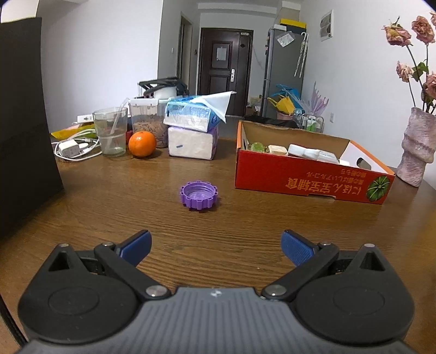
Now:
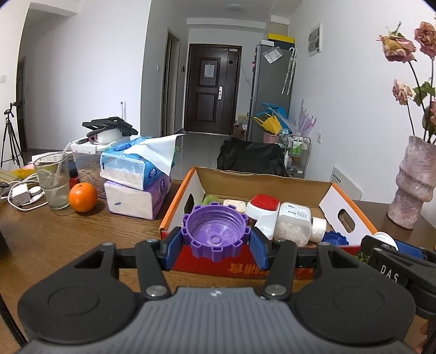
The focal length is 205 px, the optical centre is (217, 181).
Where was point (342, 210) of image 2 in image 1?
[360, 159]
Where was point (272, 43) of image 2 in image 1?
[284, 28]
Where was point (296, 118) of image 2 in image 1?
[309, 99]
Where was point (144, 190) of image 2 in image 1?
[207, 132]
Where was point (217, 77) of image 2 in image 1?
[229, 60]
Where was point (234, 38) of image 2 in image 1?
[245, 22]
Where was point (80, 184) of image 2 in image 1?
[141, 132]
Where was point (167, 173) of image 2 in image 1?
[224, 121]
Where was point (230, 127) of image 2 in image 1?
[242, 109]
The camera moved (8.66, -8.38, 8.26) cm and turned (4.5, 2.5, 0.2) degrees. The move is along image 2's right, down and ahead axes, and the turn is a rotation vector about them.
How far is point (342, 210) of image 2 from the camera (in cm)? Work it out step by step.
Same point in image 1: (360, 159)
Lens distortion: too large to triangulate
Depth by eye ≈ 36.6 cm
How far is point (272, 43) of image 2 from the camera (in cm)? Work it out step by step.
Same point in image 1: (284, 28)
Lens distortion: too large to triangulate
Depth by eye ≈ 233.3 cm
